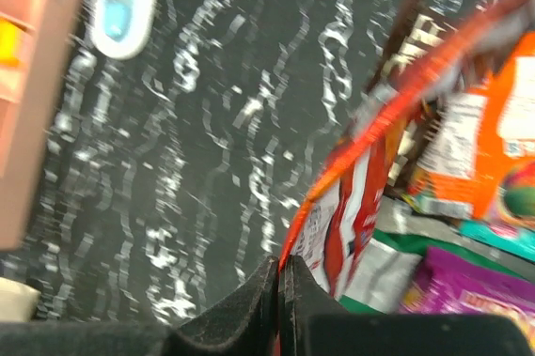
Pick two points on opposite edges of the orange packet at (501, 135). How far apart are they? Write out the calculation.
Real span ≈ 12.5 cm
Endpoints: (487, 219), (517, 45)
Span in pixels = √((517 − 487)² + (219 − 45)²) = 177 px
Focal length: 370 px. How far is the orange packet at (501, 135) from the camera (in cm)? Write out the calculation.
Depth = focal length × real span / span in pixels = 370 × 12.5 / 177 = 26.1 cm
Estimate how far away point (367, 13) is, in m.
0.361
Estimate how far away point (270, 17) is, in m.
0.379
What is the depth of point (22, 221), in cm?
42.0
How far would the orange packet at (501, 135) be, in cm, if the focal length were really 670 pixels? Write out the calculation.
Depth = focal length × real span / span in pixels = 670 × 12.5 / 177 = 47.3 cm
